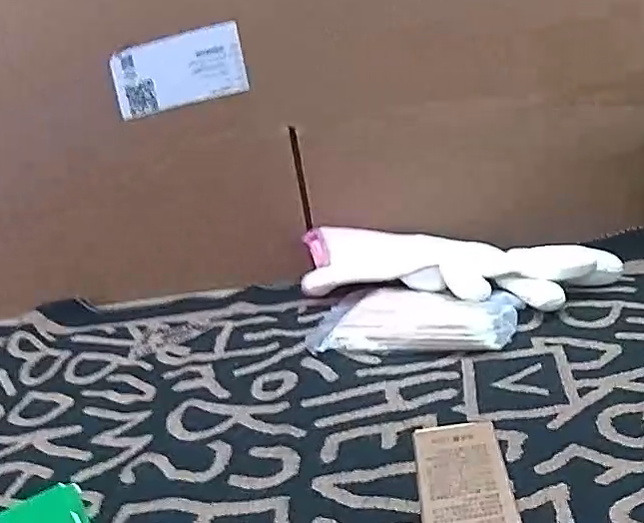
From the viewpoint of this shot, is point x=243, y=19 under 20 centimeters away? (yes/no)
No
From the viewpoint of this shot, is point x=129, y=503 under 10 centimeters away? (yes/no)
No
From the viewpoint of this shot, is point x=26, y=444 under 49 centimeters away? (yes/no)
Yes
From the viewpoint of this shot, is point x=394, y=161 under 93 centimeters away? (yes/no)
Yes
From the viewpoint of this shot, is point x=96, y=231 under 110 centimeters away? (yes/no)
Yes
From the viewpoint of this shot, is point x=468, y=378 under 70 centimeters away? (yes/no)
Yes
